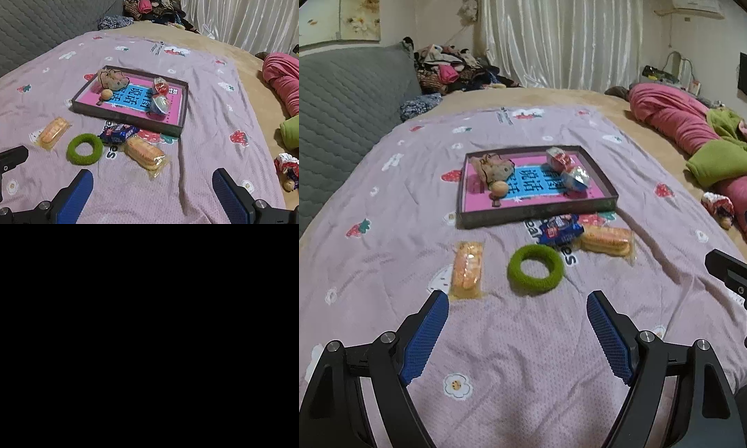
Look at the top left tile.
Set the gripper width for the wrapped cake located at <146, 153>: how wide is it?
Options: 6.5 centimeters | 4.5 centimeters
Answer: 4.5 centimeters
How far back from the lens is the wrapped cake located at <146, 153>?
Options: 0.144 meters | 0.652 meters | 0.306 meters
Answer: 0.306 meters
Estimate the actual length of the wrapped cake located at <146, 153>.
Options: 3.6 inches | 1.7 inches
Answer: 3.6 inches
